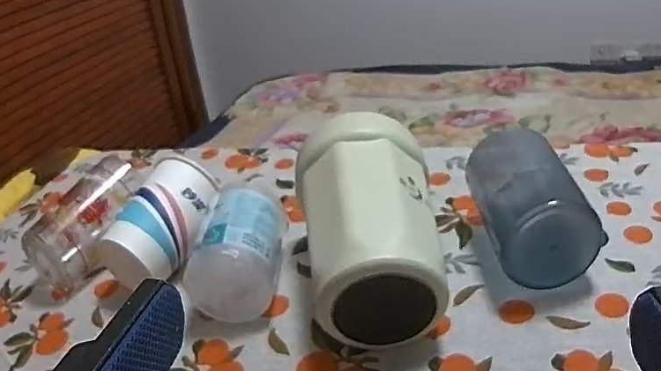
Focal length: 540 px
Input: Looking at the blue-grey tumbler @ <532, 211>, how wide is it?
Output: 6.2 cm
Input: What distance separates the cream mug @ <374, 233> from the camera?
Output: 26.6 cm
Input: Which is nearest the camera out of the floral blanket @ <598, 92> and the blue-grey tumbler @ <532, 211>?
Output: the blue-grey tumbler
